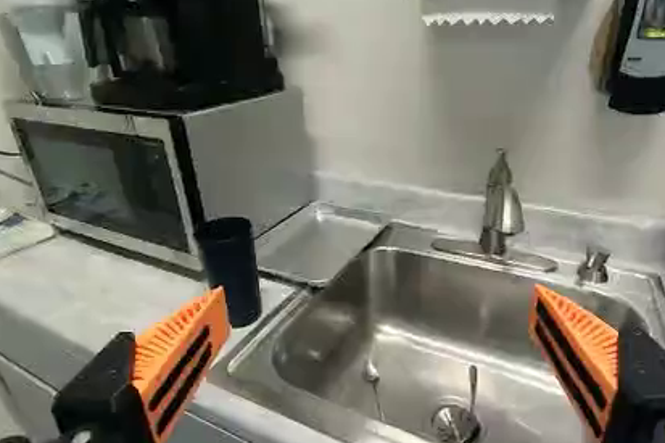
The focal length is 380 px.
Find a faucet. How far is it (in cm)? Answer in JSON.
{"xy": [501, 213], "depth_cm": 55.3}
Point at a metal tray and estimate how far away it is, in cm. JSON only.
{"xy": [308, 248], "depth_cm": 80.2}
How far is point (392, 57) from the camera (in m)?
0.808
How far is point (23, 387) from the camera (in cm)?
76.3
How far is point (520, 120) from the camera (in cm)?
75.2
